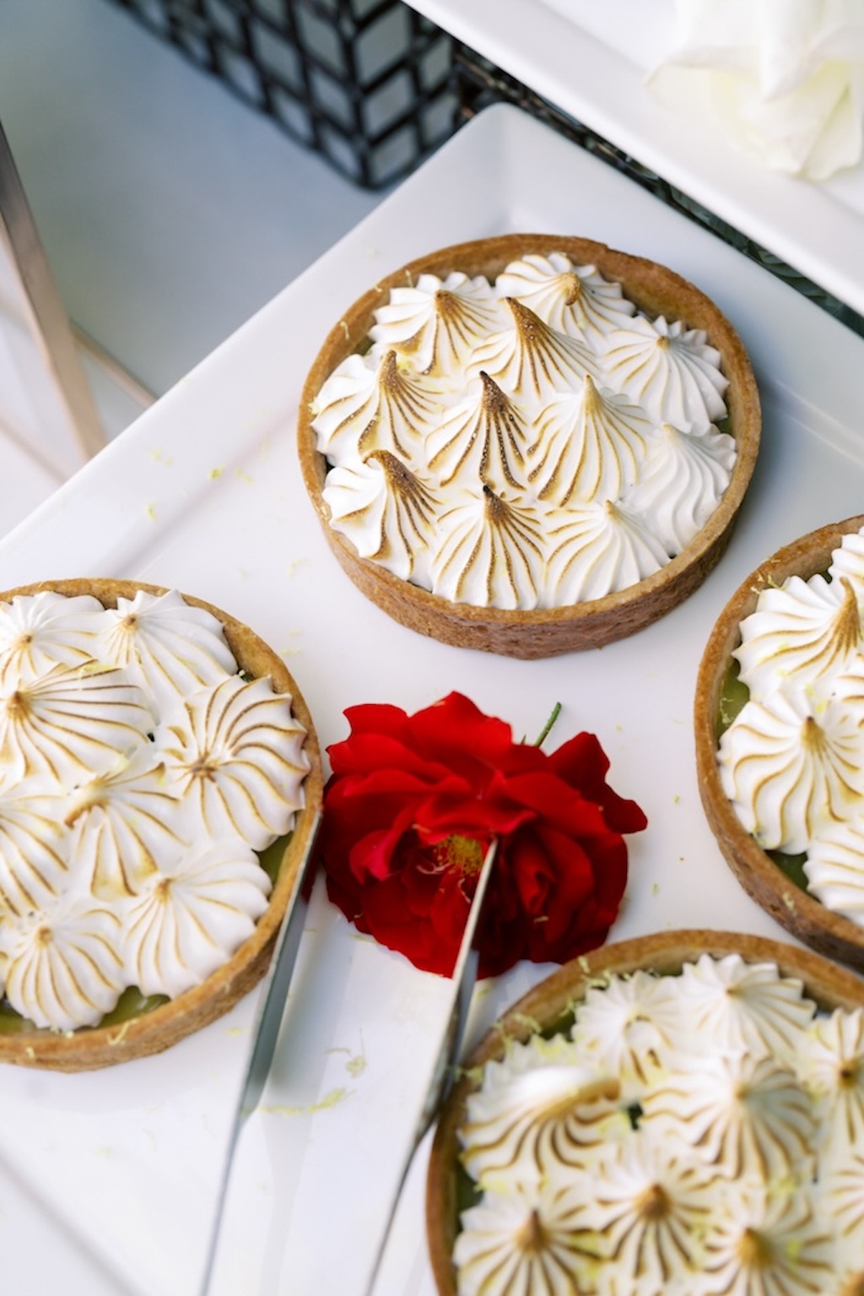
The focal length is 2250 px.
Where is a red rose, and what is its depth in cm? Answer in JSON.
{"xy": [450, 826], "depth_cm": 42.0}
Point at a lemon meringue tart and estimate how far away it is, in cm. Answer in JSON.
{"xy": [527, 441], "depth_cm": 47.0}
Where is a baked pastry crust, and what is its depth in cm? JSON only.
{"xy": [578, 615], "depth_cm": 45.9}
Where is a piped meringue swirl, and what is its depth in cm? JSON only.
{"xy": [237, 761], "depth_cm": 44.4}
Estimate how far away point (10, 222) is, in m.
0.520
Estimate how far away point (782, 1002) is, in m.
0.415
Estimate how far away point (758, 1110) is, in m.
0.396
